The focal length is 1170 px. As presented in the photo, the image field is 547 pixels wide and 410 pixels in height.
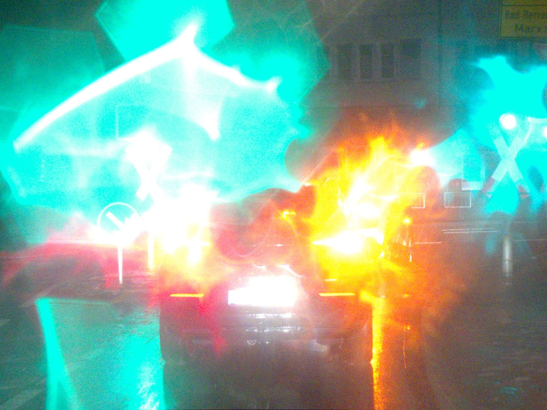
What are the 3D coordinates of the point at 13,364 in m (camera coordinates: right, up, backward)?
(-2.17, -1.33, -9.78)

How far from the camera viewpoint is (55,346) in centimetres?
1076

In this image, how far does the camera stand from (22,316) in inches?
522

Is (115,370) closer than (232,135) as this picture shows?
Yes

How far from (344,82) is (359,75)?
0.61m

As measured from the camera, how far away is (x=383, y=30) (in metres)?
40.8

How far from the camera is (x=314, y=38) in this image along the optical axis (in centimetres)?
4120

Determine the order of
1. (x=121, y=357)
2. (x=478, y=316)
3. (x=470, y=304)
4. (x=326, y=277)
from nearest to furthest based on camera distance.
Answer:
(x=326, y=277)
(x=121, y=357)
(x=478, y=316)
(x=470, y=304)

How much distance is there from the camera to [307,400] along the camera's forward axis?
27.9 feet

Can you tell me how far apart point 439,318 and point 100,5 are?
106ft

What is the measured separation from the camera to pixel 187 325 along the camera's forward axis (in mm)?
9201

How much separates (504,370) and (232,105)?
109ft

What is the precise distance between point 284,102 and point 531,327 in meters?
30.4

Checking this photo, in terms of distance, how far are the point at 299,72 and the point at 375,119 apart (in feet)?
10.3

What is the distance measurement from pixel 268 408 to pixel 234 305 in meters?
0.85

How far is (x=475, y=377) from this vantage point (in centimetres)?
879

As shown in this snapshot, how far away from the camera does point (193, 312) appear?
9172 mm

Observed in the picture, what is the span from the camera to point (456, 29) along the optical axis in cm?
4062

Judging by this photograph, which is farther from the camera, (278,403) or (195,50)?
(195,50)

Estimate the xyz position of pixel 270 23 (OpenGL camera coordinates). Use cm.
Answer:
(-10, 640, -4149)

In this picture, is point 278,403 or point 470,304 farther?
point 470,304

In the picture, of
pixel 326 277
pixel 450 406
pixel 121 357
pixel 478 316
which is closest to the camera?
pixel 450 406

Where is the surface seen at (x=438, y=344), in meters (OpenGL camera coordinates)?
(1.46, -1.23, -10.42)
